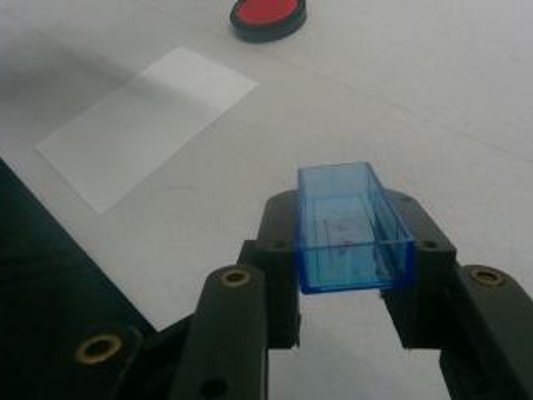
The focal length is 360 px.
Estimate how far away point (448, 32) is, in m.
0.283
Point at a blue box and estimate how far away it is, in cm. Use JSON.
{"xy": [353, 254], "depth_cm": 7.3}
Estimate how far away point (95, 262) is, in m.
0.214
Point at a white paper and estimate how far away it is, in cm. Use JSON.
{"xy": [119, 140], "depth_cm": 27.0}
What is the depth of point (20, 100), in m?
0.319
